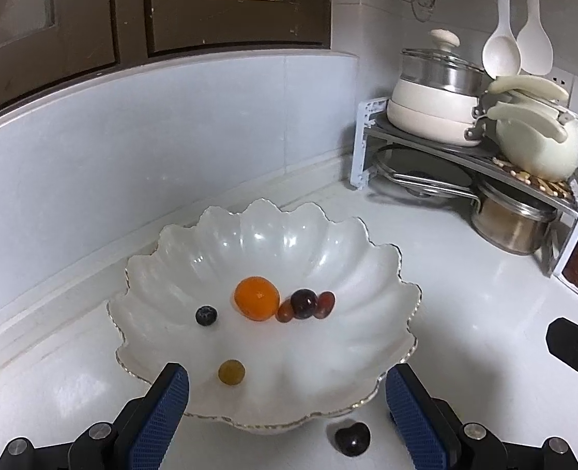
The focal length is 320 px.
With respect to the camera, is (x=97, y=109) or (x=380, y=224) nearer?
(x=97, y=109)

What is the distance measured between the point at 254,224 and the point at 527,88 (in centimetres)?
45.1

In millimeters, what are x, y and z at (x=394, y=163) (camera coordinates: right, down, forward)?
(224, -159, 649)

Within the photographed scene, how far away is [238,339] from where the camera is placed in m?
0.299

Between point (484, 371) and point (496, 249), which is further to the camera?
point (496, 249)

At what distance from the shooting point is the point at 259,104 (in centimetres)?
42.7

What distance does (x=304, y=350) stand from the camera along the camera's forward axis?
0.288 meters

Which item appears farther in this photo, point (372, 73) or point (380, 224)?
point (372, 73)

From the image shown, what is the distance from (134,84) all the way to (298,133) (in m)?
0.282

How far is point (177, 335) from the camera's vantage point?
292mm

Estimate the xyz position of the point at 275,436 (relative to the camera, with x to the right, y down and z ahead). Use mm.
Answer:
(-11, 163, 221)

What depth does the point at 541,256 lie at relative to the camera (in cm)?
43.9

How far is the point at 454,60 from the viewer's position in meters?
0.390

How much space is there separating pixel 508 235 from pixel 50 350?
0.667 m

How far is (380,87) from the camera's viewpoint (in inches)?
23.91

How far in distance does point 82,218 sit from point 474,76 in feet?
1.904

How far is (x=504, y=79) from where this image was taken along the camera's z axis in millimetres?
359

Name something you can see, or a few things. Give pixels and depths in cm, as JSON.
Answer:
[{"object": "blueberry", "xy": [207, 316], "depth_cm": 30.5}, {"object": "bowl", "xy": [343, 248], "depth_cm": 36.7}, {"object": "orange", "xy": [257, 298], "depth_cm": 29.9}, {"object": "dark cherry", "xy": [351, 440], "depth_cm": 19.9}, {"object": "tan grape", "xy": [231, 372], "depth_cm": 24.8}, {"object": "white counter", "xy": [472, 295], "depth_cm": 36.0}]
